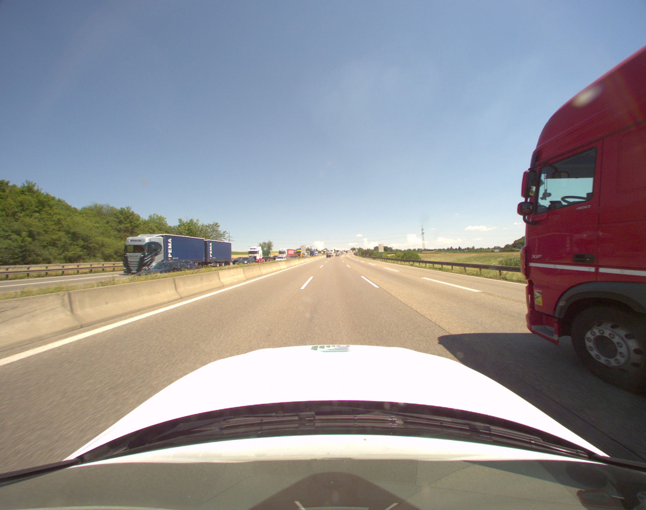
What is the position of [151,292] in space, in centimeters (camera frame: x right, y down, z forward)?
(-557, 121, 762)

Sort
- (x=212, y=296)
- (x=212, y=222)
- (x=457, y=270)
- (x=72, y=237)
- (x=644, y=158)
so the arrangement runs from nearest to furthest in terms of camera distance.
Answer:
(x=644, y=158) → (x=212, y=296) → (x=457, y=270) → (x=72, y=237) → (x=212, y=222)

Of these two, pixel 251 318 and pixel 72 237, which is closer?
pixel 251 318

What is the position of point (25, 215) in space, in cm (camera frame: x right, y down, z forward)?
(-3948, -495, 3153)

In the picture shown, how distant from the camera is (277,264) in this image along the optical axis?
25.7m

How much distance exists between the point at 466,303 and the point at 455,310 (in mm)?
1027

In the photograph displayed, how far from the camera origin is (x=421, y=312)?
6.38 meters

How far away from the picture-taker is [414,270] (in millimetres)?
21897

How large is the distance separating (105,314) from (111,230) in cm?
5315

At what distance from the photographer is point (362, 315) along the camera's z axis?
20.0 feet

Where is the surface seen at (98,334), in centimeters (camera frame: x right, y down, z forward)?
(-465, 162, 491)

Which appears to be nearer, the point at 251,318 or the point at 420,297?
the point at 251,318

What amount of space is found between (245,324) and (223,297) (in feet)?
13.7

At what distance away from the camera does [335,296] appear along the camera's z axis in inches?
353

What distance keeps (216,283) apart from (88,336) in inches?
280

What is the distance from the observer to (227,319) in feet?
19.4

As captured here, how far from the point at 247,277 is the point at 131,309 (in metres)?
9.35

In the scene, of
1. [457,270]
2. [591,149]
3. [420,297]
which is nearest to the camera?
[591,149]

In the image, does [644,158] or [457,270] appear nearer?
[644,158]

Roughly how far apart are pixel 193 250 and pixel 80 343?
29.0m

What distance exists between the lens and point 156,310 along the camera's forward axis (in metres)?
6.99

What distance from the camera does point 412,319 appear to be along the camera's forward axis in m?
5.63

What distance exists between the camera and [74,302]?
5358 mm
